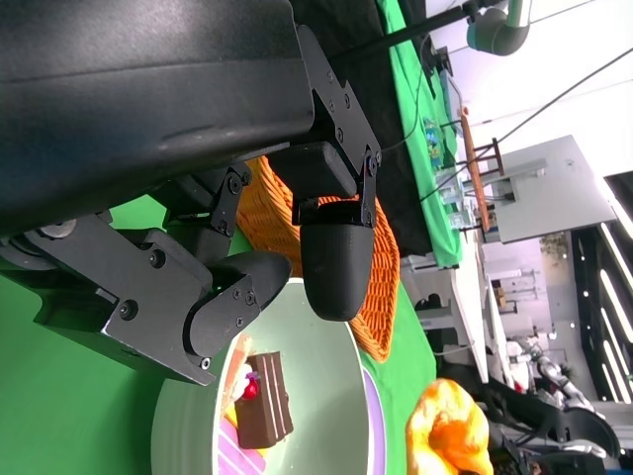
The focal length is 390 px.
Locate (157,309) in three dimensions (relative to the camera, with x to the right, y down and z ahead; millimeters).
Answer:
(-36, 15, 84)

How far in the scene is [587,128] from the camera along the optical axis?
198.4cm

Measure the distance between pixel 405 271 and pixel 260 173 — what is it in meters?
0.941

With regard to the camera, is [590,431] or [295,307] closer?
[295,307]

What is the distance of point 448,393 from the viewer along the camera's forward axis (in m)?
0.356

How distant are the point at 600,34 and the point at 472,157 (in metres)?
1.172

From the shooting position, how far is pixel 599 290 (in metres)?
4.511

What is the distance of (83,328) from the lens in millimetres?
75

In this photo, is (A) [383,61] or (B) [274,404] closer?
(B) [274,404]

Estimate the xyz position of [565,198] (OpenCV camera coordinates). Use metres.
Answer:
(0.858, -0.142, 1.359)

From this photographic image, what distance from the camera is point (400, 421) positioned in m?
0.679

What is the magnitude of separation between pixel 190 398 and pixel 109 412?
7.2 cm

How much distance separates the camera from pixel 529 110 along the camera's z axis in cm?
194.6

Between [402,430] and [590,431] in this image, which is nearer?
[402,430]

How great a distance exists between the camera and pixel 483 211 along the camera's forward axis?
1165mm

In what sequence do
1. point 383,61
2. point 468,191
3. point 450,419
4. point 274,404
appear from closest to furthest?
point 274,404, point 450,419, point 383,61, point 468,191

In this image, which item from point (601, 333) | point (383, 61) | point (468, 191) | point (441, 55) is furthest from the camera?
point (601, 333)

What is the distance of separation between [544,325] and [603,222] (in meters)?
4.115

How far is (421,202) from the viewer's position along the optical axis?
103.4cm

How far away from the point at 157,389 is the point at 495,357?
88.37 inches

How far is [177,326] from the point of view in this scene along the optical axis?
0.088 meters

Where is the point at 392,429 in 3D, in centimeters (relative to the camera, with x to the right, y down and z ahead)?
(11.4, 32.0, 64.2)

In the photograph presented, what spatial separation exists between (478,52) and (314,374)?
6.322 ft
